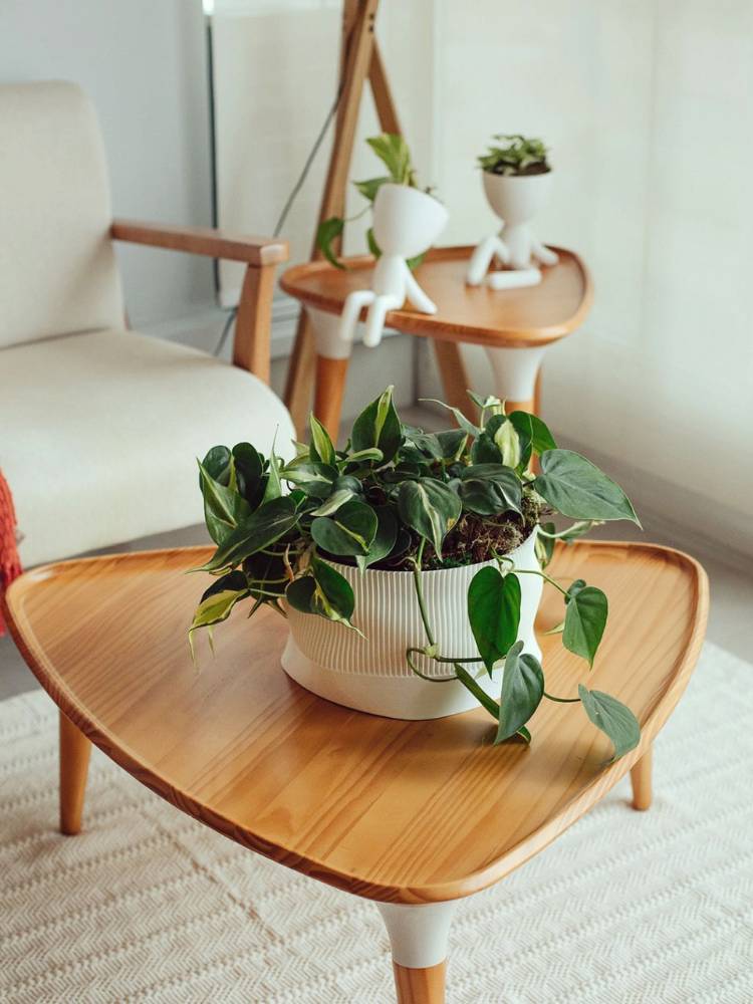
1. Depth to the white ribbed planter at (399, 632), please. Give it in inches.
63.4 in
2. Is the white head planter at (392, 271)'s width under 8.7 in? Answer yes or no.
yes
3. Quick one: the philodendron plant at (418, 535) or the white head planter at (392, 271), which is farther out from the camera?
the white head planter
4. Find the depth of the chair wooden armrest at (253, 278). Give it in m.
2.300 m
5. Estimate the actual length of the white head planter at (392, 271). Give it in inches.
7.9 in
